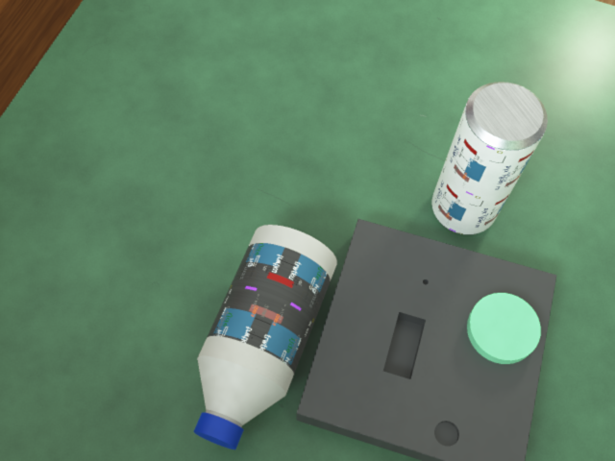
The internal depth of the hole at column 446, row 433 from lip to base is 0.5 centimetres.
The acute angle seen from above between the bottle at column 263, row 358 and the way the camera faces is 19 degrees.
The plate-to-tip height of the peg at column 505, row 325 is 1.0 centimetres.
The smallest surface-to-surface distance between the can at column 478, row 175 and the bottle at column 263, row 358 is 9.7 centimetres.
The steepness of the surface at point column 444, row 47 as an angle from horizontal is 0 degrees.
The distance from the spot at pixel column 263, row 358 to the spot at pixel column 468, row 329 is 14.9 centimetres.
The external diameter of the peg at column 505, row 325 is 4.9 centimetres.
